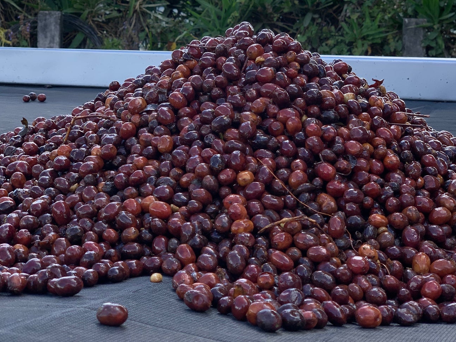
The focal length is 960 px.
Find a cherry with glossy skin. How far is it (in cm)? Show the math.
Pixel: (111, 314)
Edge pixels: (96, 314), (127, 315)
Span in pixels = sqrt((127 - 96)**2 + (315 - 314)**2) = 31 px
True span ~ 1.5 cm
Depth = focal length * true span / span in pixels = 960 * 1.5 / 31 = 46.5 cm
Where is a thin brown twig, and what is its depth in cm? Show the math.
Pixel: (305, 204)
Edge pixels: (256, 159), (355, 248)
Span in pixels = sqrt((355 - 256)**2 + (248 - 159)**2) = 133 px
True span ~ 7.7 cm
Depth = focal length * true span / span in pixels = 960 * 7.7 / 133 = 55.6 cm
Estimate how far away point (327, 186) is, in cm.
56.4
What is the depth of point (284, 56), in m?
0.646
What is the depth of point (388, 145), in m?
0.610
